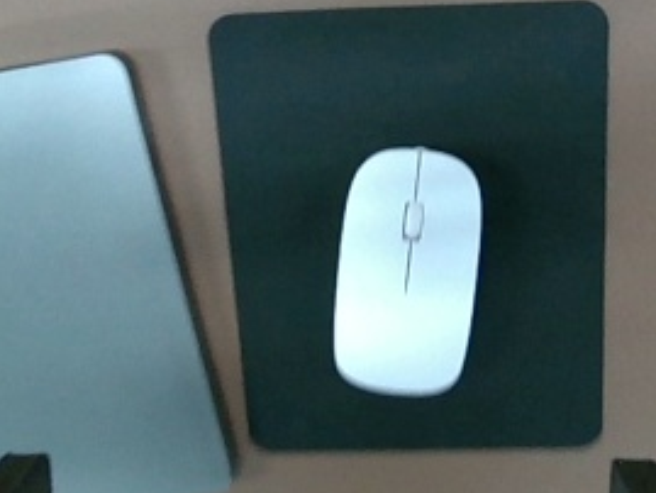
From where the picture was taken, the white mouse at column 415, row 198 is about 39.1 cm away.
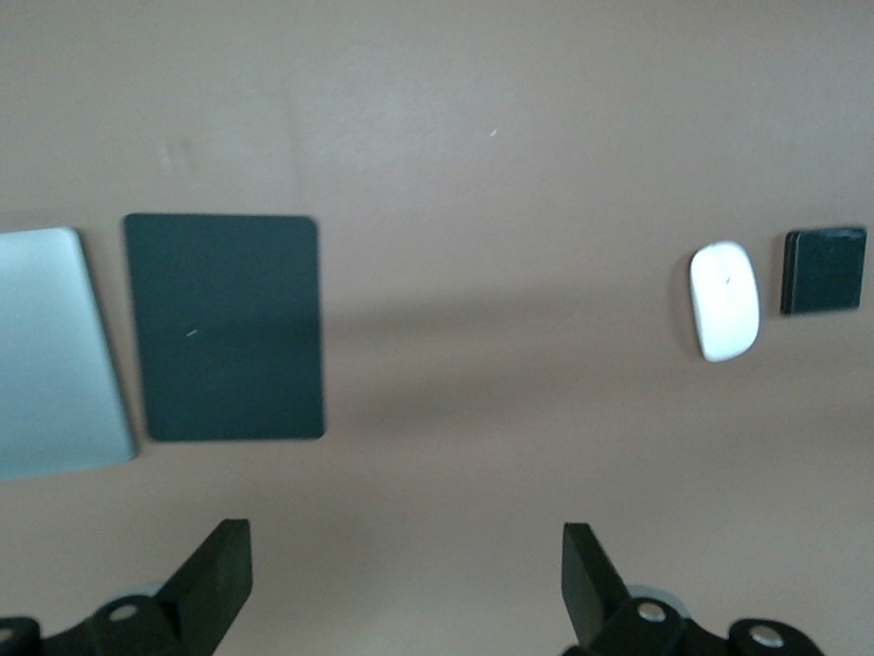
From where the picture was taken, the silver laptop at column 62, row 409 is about 45.9 cm away.
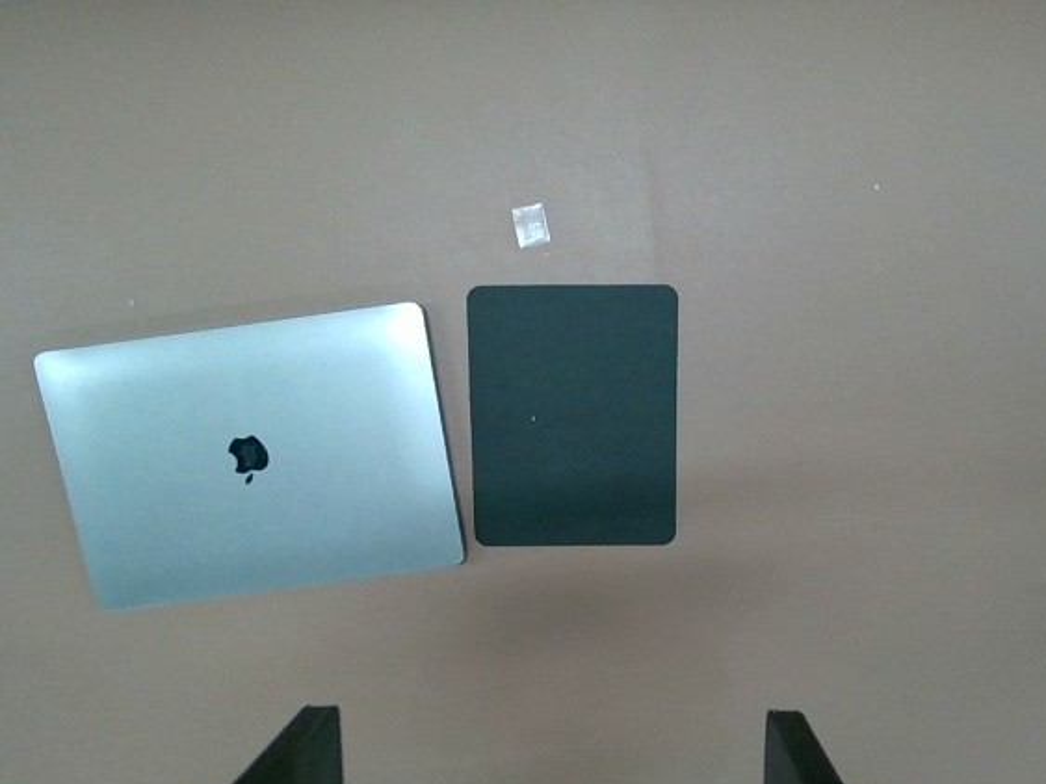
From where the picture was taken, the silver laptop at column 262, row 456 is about 55.9 cm away.
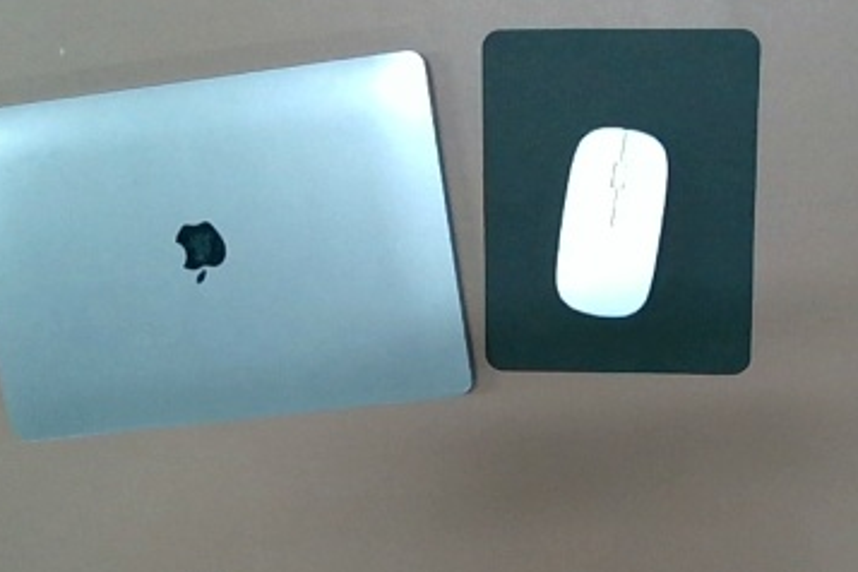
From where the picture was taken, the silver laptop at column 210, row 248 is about 56.6 cm away.
